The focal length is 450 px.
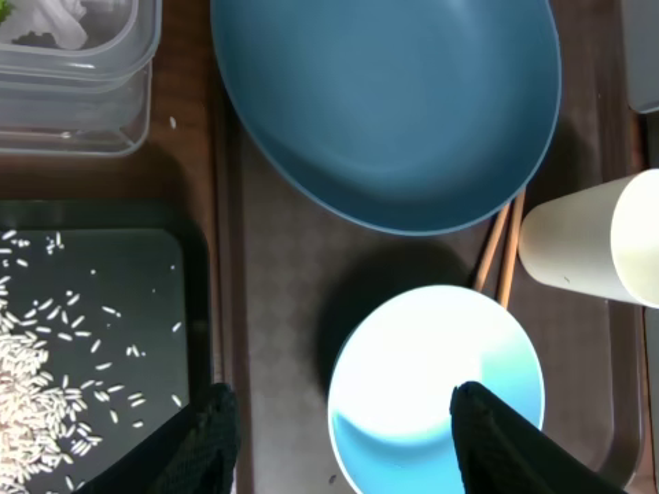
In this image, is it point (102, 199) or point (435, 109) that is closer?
point (102, 199)

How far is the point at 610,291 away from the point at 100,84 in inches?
10.12

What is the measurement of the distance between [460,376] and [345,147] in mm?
157

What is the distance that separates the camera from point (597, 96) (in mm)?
336

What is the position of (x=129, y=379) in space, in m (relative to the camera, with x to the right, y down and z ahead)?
(-0.099, 0.066, 0.224)

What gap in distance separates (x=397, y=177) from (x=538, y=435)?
0.219m

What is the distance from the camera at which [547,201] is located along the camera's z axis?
316mm

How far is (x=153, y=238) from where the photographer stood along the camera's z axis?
230mm

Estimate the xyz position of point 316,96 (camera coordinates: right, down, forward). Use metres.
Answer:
(-0.007, -0.088, 0.261)

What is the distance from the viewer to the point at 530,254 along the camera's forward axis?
28.9 centimetres

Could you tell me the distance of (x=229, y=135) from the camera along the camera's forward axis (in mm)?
245

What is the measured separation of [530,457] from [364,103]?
241 mm

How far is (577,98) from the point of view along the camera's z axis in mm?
330

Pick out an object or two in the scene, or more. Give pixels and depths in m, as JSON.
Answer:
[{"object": "white-and-pale-blue bowl", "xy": [434, 378], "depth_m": 0.271}]

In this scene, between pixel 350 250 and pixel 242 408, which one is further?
pixel 350 250

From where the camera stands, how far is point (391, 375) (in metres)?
0.265

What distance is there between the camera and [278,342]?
0.249 m

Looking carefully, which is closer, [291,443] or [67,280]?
[67,280]
